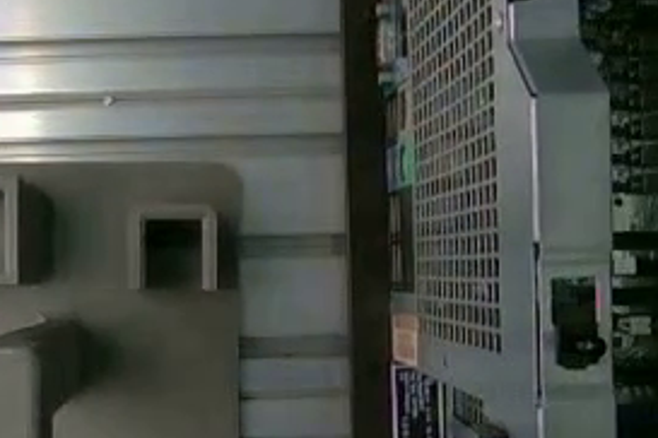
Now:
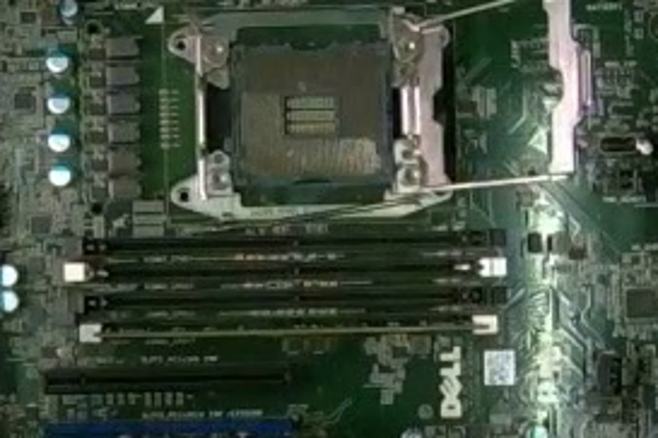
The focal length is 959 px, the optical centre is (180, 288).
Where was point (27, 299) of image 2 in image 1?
hidden
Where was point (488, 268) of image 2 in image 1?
out of view
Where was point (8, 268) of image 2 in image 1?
hidden
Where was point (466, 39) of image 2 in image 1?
out of view
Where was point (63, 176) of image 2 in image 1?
hidden
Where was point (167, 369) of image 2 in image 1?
out of view
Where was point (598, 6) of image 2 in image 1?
out of view
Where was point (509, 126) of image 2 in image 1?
out of view
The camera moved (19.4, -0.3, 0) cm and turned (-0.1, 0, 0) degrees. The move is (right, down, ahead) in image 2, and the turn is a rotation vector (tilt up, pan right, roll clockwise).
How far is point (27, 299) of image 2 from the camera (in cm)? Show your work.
Same point in image 1: hidden, so can't triangulate
Estimated depth: about 35.5 cm
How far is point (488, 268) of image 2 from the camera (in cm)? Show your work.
Same point in image 1: out of view, so can't triangulate
Estimated depth: about 33.5 cm
